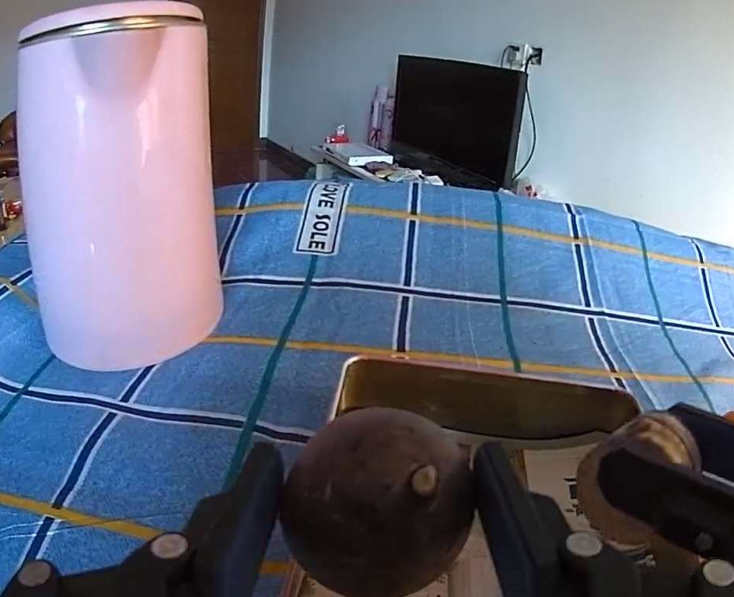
Question: How far back from the lens is the spot at (214, 79)? Answer in m. Number only.
Answer: 3.77

Question: distance camera the spot at (412, 106)
Answer in m. Number only.
Answer: 1.98

Question: How much distance separates the camera from the spot at (685, 330)? Answer in m. Number only.
Answer: 0.36

Question: Guess how far the spot at (220, 120) is from the lens. Answer in m. Number only.
Answer: 3.98

Question: Are the camera and the spot at (81, 578) less than 0.1 metres apart? Return a boolean.
Answer: True

Question: Depth to the spot at (330, 26), please. Answer in m. Number only.
Answer: 2.85

Question: Tell me the distance from the camera to the spot at (325, 525). Answer in m. Number only.
Answer: 0.09

